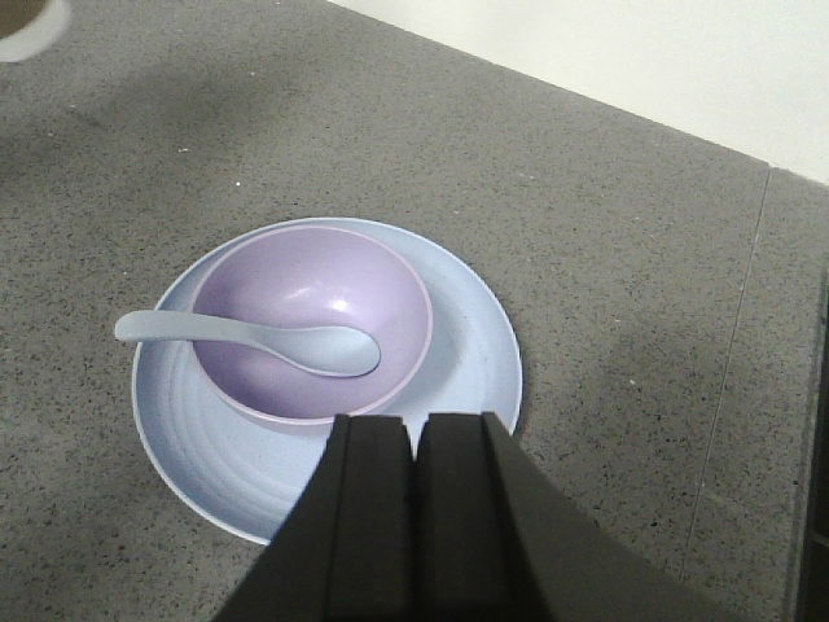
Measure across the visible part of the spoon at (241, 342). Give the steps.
Physical size ≈ 15.1 cm
Endpoints: (114, 330), (378, 355)
Apparent size = √((378 - 114)² + (355 - 330)²) = 265 px
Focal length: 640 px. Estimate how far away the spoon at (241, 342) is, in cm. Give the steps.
Depth = focal length × physical size / apparent size = 640 × 15.1 / 265 = 36.5 cm
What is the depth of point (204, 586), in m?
0.322
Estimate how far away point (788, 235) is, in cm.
53.2
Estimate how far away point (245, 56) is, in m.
0.610
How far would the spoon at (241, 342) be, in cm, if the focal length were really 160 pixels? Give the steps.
Depth = focal length × physical size / apparent size = 160 × 15.1 / 265 = 9.1 cm
